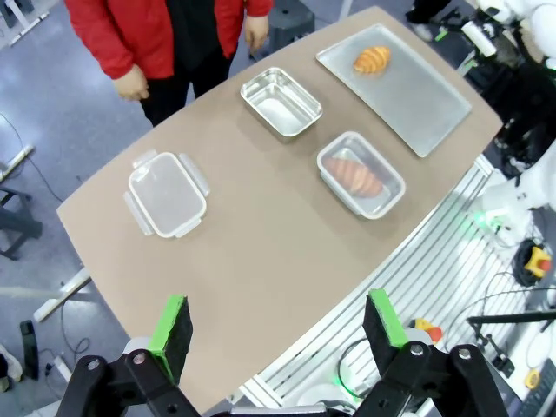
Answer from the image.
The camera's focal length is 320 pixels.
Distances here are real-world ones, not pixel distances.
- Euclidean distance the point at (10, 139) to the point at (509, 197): 2723 millimetres
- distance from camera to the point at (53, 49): 1829 millimetres
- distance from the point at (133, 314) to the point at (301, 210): 437 millimetres
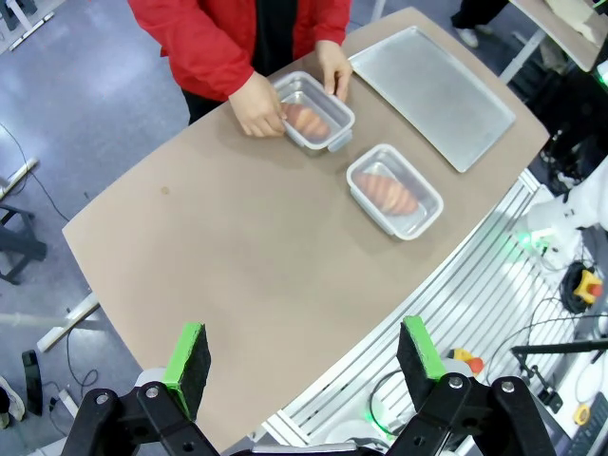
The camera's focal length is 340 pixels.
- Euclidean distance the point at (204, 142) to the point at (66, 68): 2005 millimetres
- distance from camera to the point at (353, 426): 694 millimetres
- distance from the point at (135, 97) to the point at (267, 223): 1589 millimetres
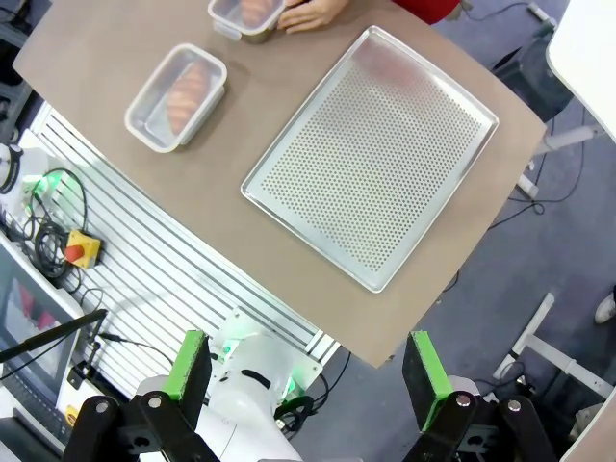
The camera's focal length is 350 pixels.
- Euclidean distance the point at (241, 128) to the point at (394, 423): 1558 millimetres
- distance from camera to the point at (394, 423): 1535 millimetres
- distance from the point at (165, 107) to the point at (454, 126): 547 millimetres
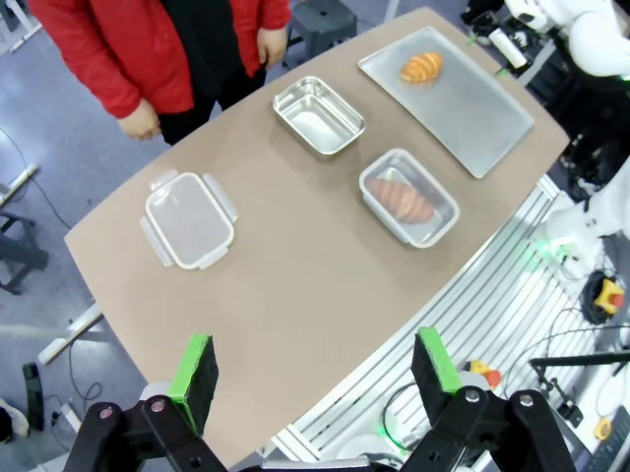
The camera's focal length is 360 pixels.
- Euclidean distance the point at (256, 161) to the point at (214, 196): 114 millimetres
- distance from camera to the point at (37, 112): 1685 millimetres
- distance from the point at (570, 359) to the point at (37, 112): 2779 millimetres
